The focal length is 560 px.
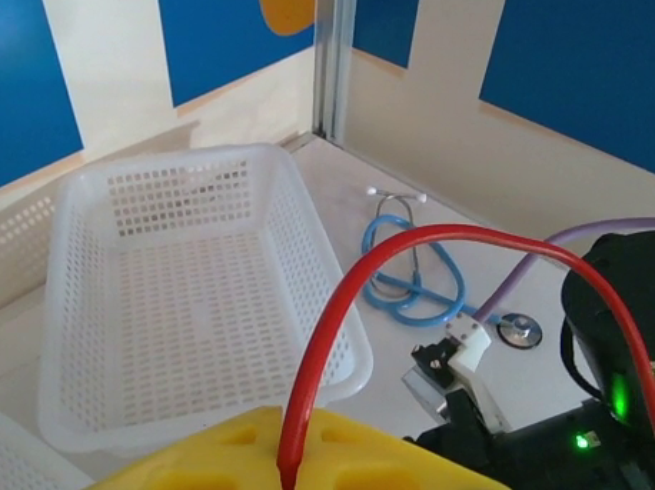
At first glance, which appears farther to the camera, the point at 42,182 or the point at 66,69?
the point at 42,182

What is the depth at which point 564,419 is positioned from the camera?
26.4 centimetres

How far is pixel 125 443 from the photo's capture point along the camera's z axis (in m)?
0.398

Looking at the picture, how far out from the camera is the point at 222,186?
676 mm

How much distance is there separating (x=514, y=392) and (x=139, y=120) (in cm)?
50.4

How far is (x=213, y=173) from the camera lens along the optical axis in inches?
26.16

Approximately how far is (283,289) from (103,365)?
20.6 cm

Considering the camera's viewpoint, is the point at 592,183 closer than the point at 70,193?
No

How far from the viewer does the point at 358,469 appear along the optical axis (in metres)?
0.073

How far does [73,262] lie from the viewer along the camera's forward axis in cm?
54.2

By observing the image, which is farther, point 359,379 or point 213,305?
point 213,305

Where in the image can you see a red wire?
(395, 243)

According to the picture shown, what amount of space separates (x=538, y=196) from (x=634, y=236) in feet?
1.754

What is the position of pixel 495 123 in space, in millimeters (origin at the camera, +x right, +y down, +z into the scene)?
(212, -154, 727)

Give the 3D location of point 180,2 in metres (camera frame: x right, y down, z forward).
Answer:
(-0.163, -0.271, 0.606)

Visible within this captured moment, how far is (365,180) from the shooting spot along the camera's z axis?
797 mm

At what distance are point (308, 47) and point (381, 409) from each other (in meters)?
0.521

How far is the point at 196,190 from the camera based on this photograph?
2.191ft
